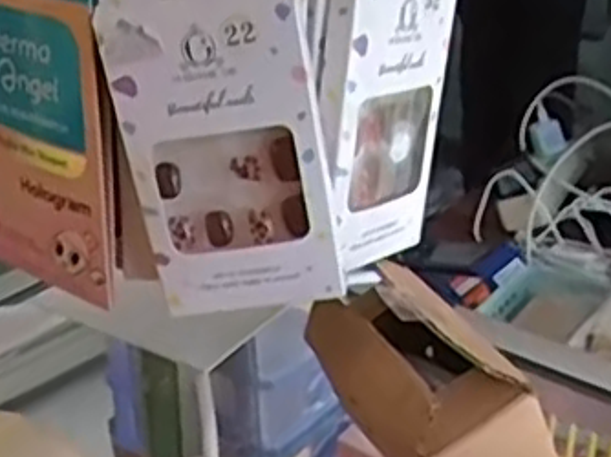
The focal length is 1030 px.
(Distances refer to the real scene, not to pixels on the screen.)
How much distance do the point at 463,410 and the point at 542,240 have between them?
30.63 inches

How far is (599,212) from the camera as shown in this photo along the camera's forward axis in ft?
3.83

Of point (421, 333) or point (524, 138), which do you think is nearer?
point (421, 333)

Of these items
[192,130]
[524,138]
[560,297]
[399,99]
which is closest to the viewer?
[192,130]

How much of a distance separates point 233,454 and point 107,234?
0.40 meters

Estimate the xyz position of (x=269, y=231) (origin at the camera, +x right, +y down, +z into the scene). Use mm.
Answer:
(-13, 1, 384)

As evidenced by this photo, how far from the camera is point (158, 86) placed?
1.163 ft

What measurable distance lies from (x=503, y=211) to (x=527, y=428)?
796 mm

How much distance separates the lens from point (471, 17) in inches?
102.23

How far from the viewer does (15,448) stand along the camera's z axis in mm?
312

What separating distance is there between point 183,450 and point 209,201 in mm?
390

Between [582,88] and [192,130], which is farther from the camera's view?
[582,88]

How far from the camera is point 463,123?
285.2cm

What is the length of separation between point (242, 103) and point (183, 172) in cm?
4.0

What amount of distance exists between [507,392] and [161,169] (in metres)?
0.15

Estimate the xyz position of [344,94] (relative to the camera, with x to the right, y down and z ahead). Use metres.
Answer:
(0.015, -0.050, 0.381)

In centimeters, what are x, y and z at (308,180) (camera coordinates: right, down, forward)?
(0.1, -1.7, 37.0)

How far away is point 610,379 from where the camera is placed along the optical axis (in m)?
0.50

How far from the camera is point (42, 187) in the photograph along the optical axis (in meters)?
0.40

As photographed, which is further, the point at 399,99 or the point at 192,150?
the point at 399,99

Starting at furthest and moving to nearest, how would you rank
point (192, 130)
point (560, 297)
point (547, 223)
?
point (547, 223) → point (560, 297) → point (192, 130)

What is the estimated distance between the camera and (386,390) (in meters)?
0.40

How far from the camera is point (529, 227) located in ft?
3.69
